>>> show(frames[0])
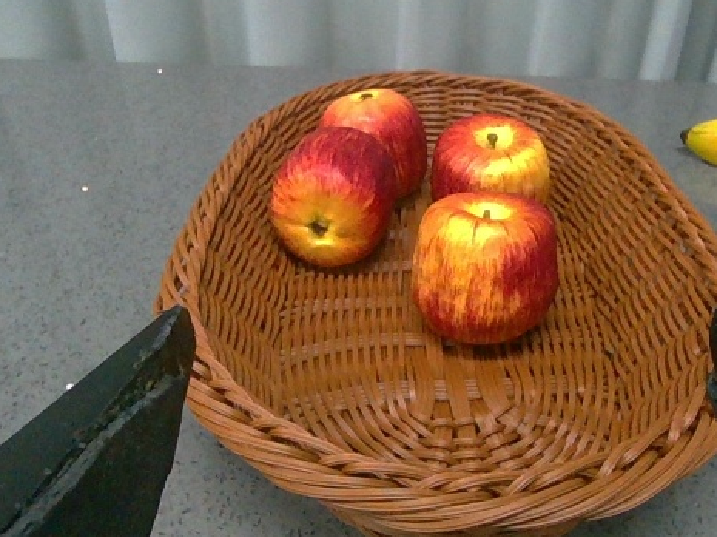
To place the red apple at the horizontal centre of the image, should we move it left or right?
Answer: left
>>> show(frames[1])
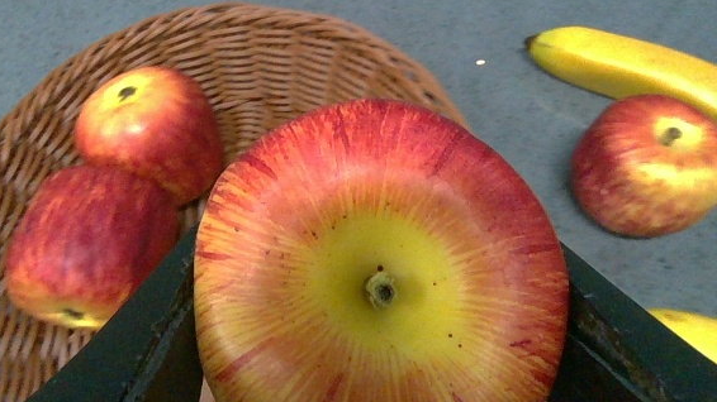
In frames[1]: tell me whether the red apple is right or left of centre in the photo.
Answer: left
